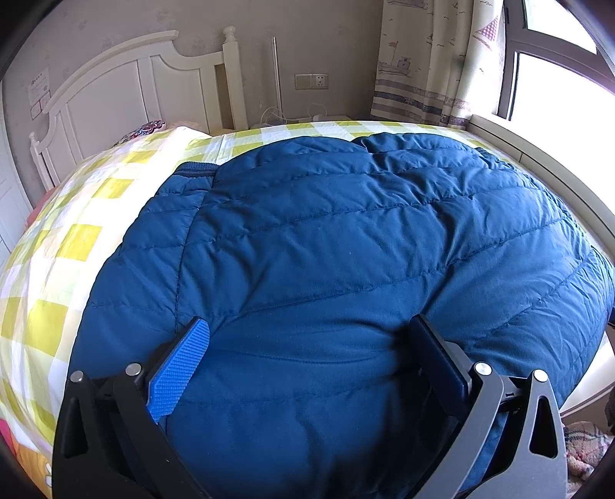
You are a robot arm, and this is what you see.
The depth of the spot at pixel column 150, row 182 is 0.299 meters.
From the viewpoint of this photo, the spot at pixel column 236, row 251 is 0.126 meters away.
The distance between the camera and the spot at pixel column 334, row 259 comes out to 0.123 meters.
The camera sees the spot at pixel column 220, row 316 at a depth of 0.115 meters.
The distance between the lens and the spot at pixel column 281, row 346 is 0.105 meters.
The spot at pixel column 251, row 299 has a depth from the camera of 0.114 meters.
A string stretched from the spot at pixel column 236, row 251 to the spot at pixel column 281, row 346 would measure 0.057 meters.
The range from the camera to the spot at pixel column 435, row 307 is 0.111 meters.
